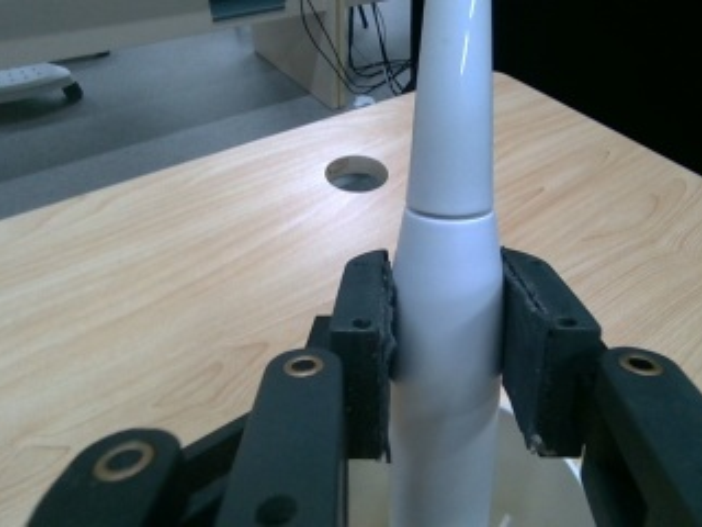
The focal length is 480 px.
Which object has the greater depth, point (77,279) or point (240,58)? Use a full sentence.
Between point (77,279) and point (240,58), the more distant from the lens is point (240,58).

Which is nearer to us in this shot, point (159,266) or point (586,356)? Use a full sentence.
Looking at point (159,266) and point (586,356), what sits nearer the lens is point (586,356).

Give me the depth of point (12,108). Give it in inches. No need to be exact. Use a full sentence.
The camera depth at point (12,108) is 63 in.

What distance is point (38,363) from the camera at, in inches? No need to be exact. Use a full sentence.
The image puts point (38,363) at a depth of 10 in.

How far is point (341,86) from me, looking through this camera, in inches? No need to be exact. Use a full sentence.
The distance from the camera to point (341,86) is 63 in.

